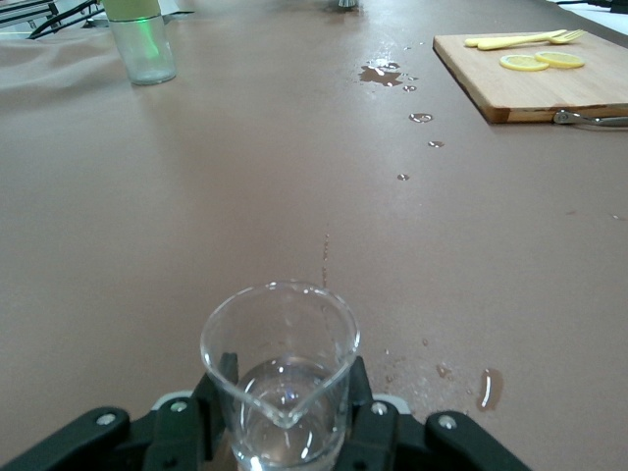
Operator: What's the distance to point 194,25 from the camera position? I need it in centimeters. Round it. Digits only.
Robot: 90
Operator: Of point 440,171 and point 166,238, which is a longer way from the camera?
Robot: point 440,171
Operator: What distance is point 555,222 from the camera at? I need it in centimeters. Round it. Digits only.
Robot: 26
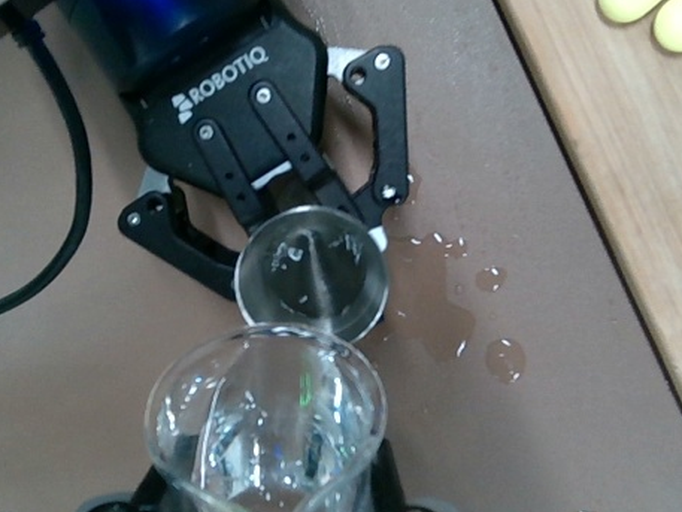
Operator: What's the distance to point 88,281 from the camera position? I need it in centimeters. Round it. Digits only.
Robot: 32
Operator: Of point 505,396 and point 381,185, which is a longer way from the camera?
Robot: point 505,396
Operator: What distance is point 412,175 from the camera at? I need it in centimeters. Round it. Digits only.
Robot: 28
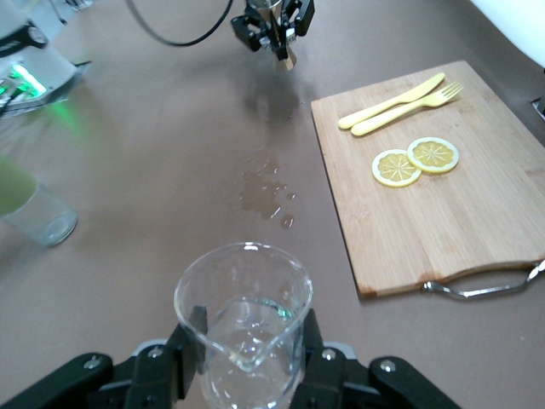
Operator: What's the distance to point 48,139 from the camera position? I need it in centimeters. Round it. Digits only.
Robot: 73
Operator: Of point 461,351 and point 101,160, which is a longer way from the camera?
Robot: point 101,160
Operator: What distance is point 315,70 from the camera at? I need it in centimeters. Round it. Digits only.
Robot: 61
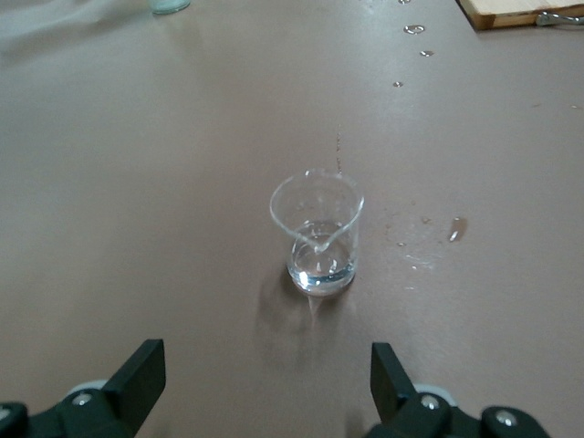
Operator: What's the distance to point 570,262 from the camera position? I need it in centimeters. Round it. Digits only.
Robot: 20
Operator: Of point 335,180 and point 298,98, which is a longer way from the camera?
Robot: point 298,98
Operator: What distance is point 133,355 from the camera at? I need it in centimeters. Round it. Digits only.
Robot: 13
